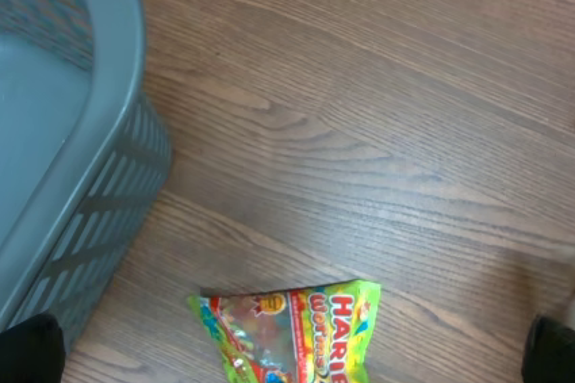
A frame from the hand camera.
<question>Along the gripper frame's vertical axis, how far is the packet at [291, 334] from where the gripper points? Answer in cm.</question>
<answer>The up/down offset of the packet at [291, 334] from the tool axis, in gripper coordinates, is 21.6cm down.</answer>
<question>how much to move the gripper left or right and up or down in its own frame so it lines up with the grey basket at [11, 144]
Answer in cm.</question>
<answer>It's 27.7cm left and 8.0cm down in the gripper's frame.</answer>
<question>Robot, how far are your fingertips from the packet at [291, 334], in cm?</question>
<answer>The packet at [291, 334] is 30.8cm away.</answer>
